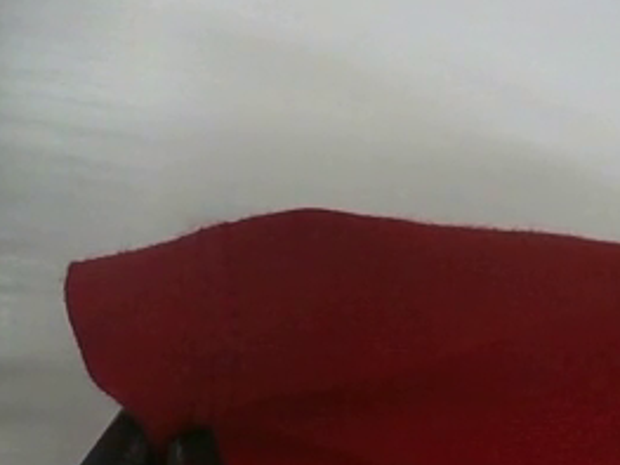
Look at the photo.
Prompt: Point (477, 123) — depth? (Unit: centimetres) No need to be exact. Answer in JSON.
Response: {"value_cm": 27}

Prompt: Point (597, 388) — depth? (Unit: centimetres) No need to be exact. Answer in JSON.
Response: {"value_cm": 20}

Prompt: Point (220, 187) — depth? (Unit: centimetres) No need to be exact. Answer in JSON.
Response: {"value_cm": 24}

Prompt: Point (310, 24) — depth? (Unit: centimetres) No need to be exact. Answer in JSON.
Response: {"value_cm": 26}

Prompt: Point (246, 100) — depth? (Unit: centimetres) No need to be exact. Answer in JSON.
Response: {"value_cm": 25}

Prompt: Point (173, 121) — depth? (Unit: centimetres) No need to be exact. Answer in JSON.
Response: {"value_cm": 24}

